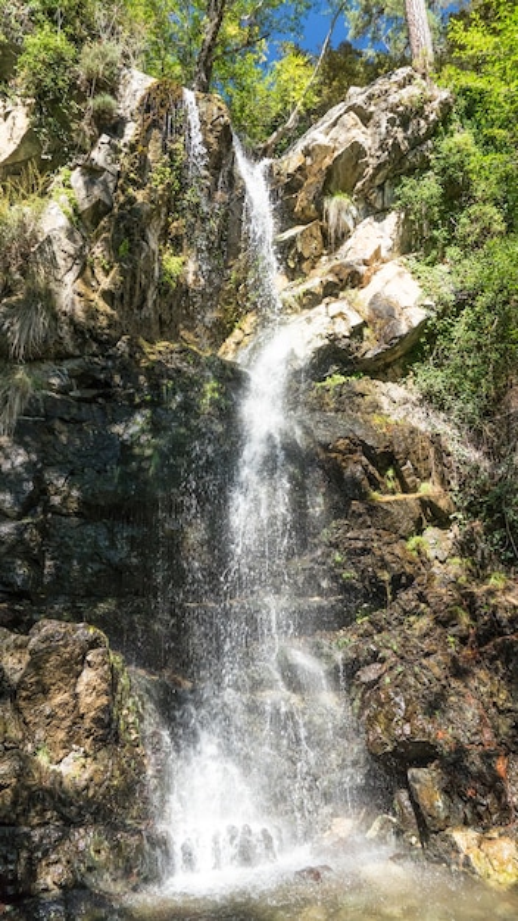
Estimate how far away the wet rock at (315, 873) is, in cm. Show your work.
Opposite edges: (296, 875), (331, 872)
Real size ≈ 29.9 cm
Size in pixels = √((331 − 296)² + (875 − 872)²) = 35 px
Focal length ≈ 570 px
Distance = focal length × real size / size in pixels = 570 × 29.9 / 35 = 486.9 cm
